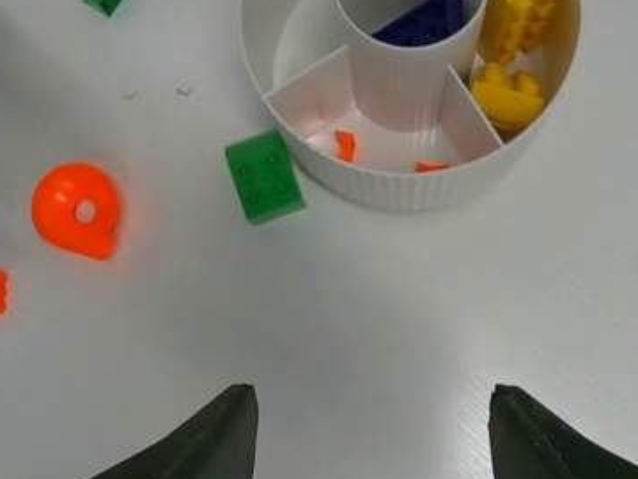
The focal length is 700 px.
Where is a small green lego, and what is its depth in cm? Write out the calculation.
Location: (259, 164)
Endpoints: (251, 139), (277, 217)
Size in pixels = sqrt((277 - 251)**2 + (217 - 139)**2) = 82 px
Physical size ~ 4.4 cm
Depth = focal length * physical size / size in pixels = 700 * 4.4 / 82 = 37.6 cm
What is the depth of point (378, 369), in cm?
37.4
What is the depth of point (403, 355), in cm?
37.4
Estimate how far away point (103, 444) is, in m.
0.373
